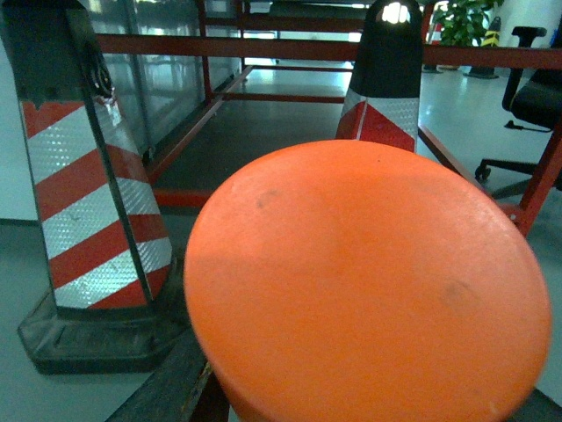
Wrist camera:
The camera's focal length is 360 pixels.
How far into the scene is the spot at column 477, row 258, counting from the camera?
7.6 cm.
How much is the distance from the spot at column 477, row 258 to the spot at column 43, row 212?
71.4 cm.
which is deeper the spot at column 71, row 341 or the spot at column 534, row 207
The spot at column 534, row 207.
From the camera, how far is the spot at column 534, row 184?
100.5 cm.
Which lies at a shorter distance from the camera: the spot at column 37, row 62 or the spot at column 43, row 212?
The spot at column 37, row 62.
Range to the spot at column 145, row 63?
143.5 cm.
